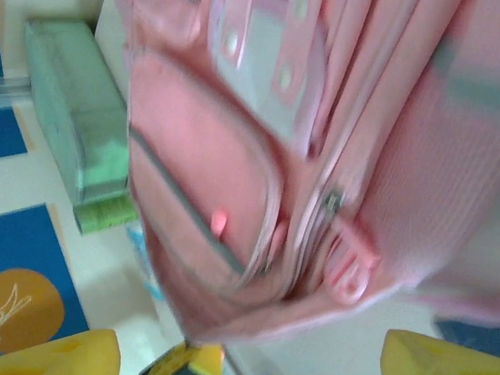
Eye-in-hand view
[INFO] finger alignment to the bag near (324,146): 0.037 metres to the right, 0.024 metres up
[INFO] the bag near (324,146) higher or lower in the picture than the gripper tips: higher
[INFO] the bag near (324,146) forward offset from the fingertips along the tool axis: 0.107 metres
